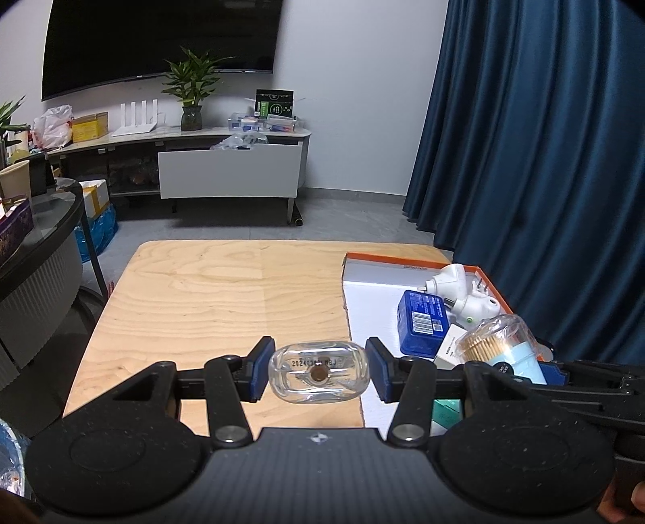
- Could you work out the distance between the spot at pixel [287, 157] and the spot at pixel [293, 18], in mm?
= 867
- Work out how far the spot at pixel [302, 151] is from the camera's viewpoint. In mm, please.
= 1241
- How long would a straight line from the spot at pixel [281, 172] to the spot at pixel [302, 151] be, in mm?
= 145
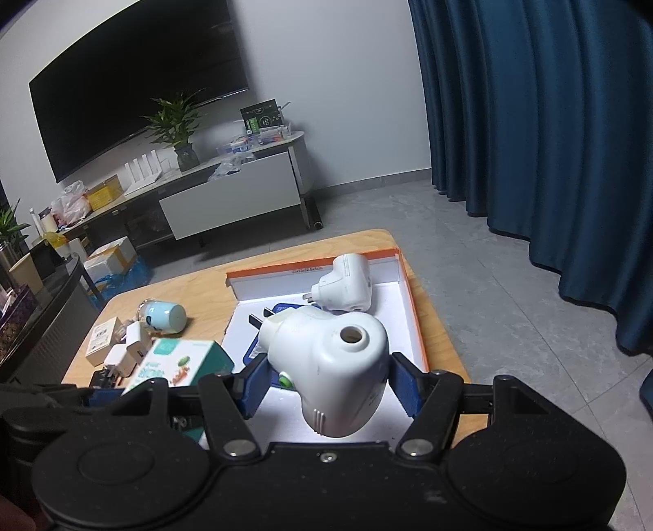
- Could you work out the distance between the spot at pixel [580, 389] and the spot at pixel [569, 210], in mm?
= 522
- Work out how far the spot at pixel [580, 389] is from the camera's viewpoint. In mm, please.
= 526
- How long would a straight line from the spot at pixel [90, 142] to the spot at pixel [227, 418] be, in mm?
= 1975
